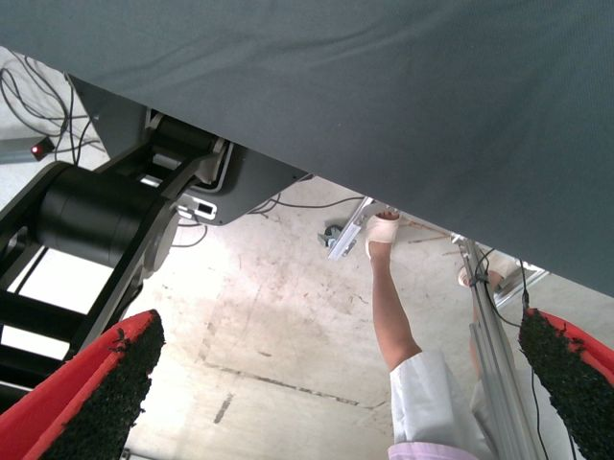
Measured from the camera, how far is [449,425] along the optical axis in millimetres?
789

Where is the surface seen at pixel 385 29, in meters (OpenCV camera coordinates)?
(0.038, -0.104, 0.183)

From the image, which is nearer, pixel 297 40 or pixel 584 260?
pixel 297 40

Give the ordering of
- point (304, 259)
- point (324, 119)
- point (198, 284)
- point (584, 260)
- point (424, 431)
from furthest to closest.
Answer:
point (198, 284) > point (304, 259) > point (424, 431) > point (584, 260) > point (324, 119)

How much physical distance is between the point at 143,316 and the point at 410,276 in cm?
159.4

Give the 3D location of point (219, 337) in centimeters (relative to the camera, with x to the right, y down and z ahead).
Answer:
(-51.2, 57.0, 209.0)

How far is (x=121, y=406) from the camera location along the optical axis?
0.077 meters

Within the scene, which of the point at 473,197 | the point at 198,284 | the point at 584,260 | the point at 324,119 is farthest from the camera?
the point at 198,284

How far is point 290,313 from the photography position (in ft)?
6.134

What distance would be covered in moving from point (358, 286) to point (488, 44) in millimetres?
1535

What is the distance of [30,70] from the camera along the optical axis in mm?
1088

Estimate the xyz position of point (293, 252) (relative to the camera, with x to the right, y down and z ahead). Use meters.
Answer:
(-0.070, 0.065, 1.561)

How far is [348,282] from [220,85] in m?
1.505

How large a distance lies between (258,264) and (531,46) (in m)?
1.505

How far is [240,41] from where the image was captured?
0.192 meters

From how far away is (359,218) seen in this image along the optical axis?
1286 millimetres

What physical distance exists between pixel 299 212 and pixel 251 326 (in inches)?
33.44

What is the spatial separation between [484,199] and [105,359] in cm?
23.6

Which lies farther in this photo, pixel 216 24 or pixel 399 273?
pixel 399 273

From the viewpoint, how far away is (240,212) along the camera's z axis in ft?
3.302

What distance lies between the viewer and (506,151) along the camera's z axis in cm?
22.0

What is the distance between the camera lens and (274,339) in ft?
6.724

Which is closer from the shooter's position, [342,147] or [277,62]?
[277,62]
